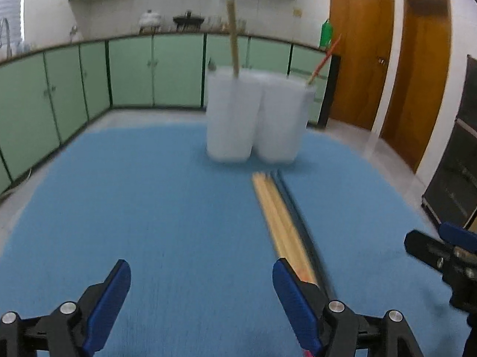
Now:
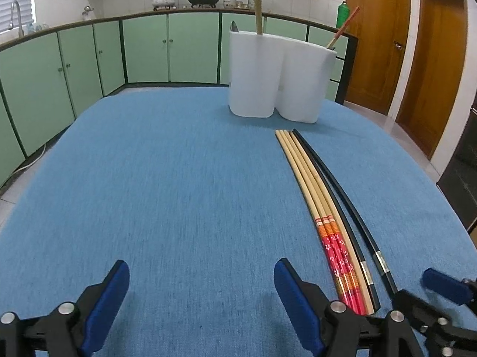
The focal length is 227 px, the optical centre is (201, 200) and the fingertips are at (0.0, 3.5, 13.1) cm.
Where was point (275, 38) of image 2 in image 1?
[253, 79]
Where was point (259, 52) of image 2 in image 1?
[236, 95]
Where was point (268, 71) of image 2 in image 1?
[245, 114]
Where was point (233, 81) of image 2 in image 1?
[209, 123]
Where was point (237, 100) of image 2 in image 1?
[213, 143]
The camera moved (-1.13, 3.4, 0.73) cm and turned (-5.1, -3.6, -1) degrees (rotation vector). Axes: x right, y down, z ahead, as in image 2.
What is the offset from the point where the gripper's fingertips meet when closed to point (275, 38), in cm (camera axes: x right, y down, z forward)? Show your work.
Match in image 1: (253, 79)
Lens distortion: too large to triangulate
Depth by eye ≈ 21.5 cm
Right of the camera ≈ 9.1 cm
Down from the camera ≈ -20.0 cm
Offset = (right, down, depth) − fingertips = (9.1, -20.0, 21.5) − (0.0, 3.5, 13.1) = (9.1, -23.5, 8.4) cm
Between the fingers? no
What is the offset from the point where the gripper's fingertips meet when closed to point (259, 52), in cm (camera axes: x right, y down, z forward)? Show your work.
Match in image 1: (236, 95)
Lens distortion: too large to triangulate
Depth by eye ≈ 23.1 cm
Right of the camera ≈ 7.3 cm
Down from the camera ≈ -18.5 cm
Offset = (right, down, depth) − fingertips = (7.3, -18.5, 23.1) − (0.0, 3.5, 13.1) = (7.3, -22.0, 10.0) cm
Between the fingers? no
